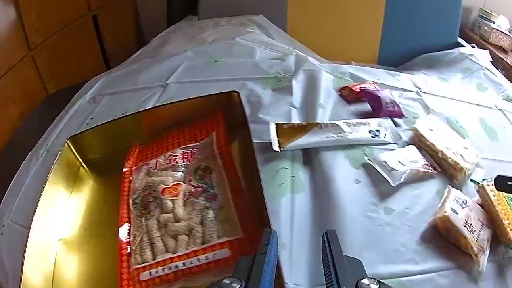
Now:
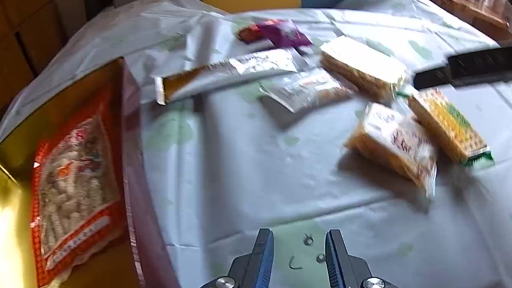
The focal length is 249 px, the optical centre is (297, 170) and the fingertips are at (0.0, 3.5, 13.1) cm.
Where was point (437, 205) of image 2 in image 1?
[485, 277]
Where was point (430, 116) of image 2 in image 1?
[492, 203]
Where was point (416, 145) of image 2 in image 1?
[479, 229]
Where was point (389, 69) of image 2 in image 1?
[465, 154]
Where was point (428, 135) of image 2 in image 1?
[487, 219]
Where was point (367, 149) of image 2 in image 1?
[445, 228]
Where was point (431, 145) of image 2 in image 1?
[489, 228]
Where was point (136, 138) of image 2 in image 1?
[259, 182]
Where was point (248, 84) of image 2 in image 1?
[353, 148]
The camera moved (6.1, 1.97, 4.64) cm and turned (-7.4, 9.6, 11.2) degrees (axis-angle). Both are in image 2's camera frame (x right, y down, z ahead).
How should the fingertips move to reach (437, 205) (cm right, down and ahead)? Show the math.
In image 1: (485, 277)
Lens distortion: too large to triangulate
Estimated depth ≈ 18.2 cm
Right of the camera ≈ 11.7 cm
Down from the camera ≈ 2.9 cm
Offset = (right, down, depth) − fingertips = (11.7, 2.9, 18.2) − (0.0, 3.5, 13.1) = (11.7, -0.6, 5.1) cm
Would the fingertips close on that exact spot? no
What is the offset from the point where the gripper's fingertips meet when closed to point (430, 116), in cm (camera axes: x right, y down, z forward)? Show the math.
In image 1: (492, 203)
Lens distortion: too large to triangulate
Estimated depth ≈ 20.6 cm
Right of the camera ≈ 12.5 cm
Down from the camera ≈ -5.1 cm
Offset = (right, down, depth) − fingertips = (12.5, -5.1, 20.6) − (0.0, 3.5, 13.1) = (12.5, -8.6, 7.5) cm
Would the fingertips close on that exact spot? no
